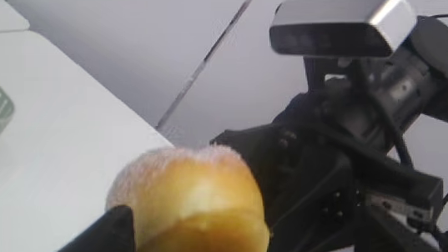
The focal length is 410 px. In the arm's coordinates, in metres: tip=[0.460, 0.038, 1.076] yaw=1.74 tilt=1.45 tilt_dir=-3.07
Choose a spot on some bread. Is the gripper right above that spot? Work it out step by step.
Bread: pixel (192, 240)
Going straight down, the gripper lands at: (245, 233)
Gap right in the picture ≈ -0.014 m
Gap up in the picture ≈ -0.008 m
Picture right, in the arm's axes = (cos(yaw), sin(yaw)) = (cos(1.74), sin(1.74)) = (-0.168, 0.986)
Picture up, in the arm's axes = (-sin(yaw), cos(yaw)) = (-0.986, -0.168)
Move = gap right · picture right + gap up · picture up = -0.014 · (-0.168, 0.986) + (-0.008) · (-0.986, -0.168) = (0.010, -0.012) m
Target = tip + move = (0.460, 0.038) + (0.010, -0.012) = (0.470, 0.026) m
Length of the move = √(0.010² + (-0.012)²) = 0.016 m
Lined up (within 0.02 m)? 0.016 < 0.02, so yes
